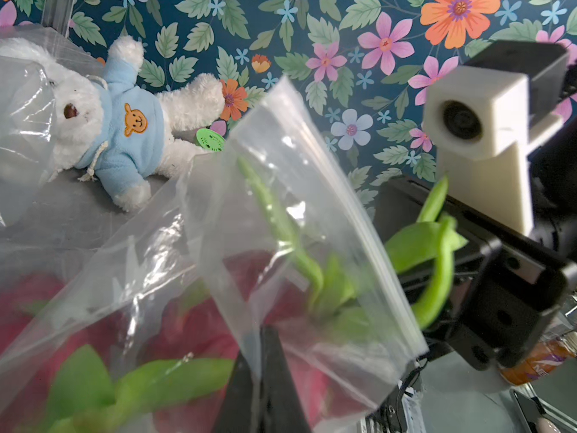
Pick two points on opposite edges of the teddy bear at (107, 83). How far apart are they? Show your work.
Real span ≈ 17.9 cm
Endpoints: (71, 167), (128, 36)
Span in the image = √((128 − 71)² + (167 − 36)²) = 143 px
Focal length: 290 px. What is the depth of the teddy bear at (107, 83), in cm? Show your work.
Distance from the camera = focal length × real span / span in the image = 290 × 17.9 / 143 = 36.3 cm
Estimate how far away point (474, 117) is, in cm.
11.9
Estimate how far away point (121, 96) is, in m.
0.37
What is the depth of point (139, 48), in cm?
39.9
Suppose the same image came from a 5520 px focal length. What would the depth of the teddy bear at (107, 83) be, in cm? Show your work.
Distance from the camera = focal length × real span / span in the image = 5520 × 17.9 / 143 = 691.0 cm
